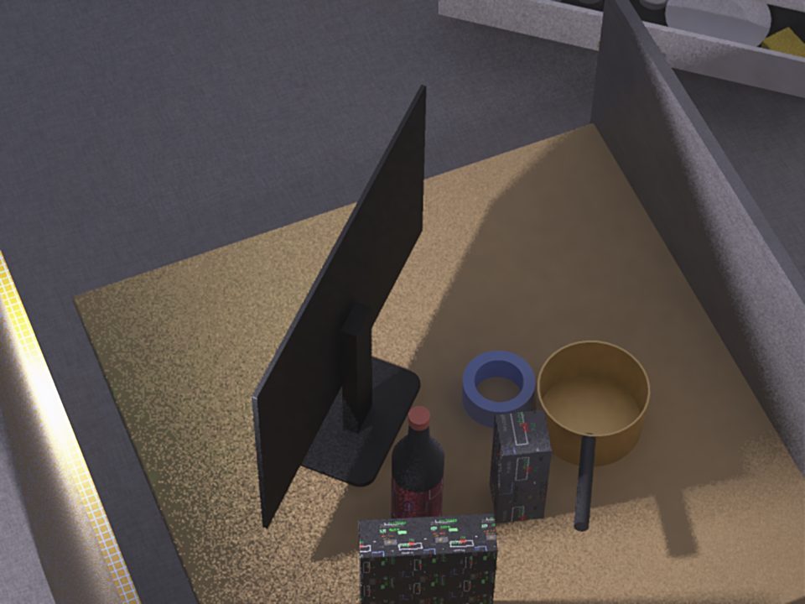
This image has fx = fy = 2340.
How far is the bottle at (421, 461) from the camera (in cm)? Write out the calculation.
Real size ~ 7.4 cm
Edge pixels: (391, 461), (443, 462)
Apparent size = sqrt((443 - 391)**2 + (462 - 461)**2) = 52 px
Depth = focal length * real size / apparent size = 2340 * 7.4 / 52 = 333.0 cm
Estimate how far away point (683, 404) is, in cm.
361.9
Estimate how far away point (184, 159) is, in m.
4.922
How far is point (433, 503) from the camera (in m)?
3.402
